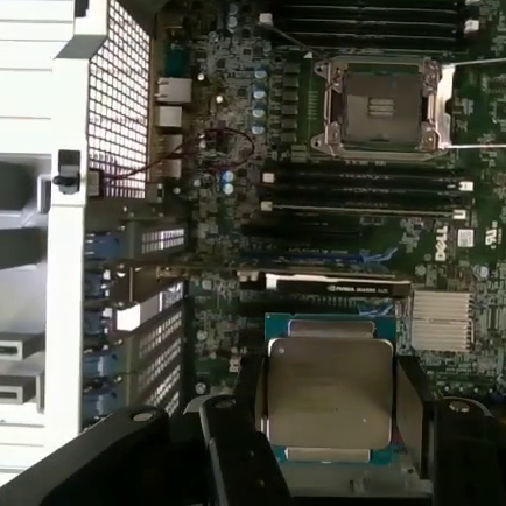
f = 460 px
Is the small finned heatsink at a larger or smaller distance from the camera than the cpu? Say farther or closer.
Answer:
Farther.
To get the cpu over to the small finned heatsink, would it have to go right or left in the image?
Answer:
Right.
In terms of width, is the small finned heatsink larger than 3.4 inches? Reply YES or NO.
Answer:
NO.
